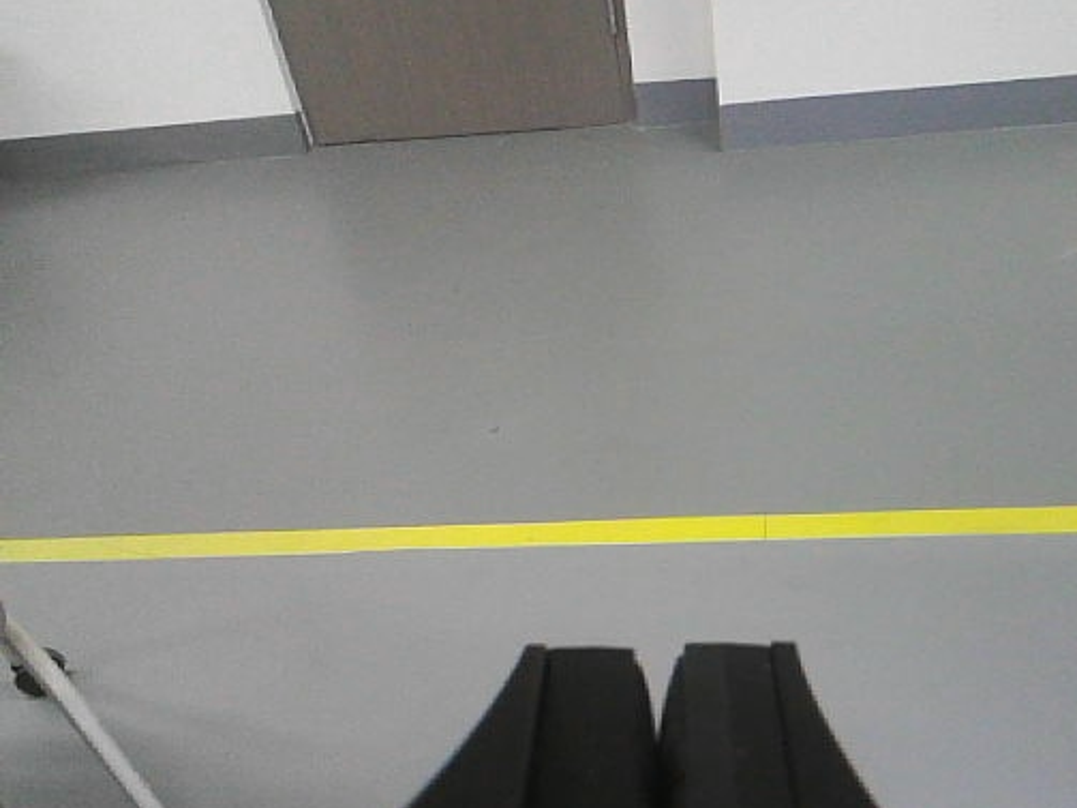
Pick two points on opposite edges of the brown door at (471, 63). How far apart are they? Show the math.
True span: about 93.8 cm
Edge pixels: (287, 63), (630, 63)
Span in the image = 630 - 287 = 343 px
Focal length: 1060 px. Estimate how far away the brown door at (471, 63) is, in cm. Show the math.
Depth = focal length * true span / span in the image = 1060 * 93.8 / 343 = 289.9 cm
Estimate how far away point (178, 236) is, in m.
2.647
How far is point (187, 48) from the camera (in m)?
2.909
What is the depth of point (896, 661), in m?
1.274
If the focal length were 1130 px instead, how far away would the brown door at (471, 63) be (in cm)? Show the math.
Depth = focal length * true span / span in the image = 1130 * 93.8 / 343 = 309.0 cm
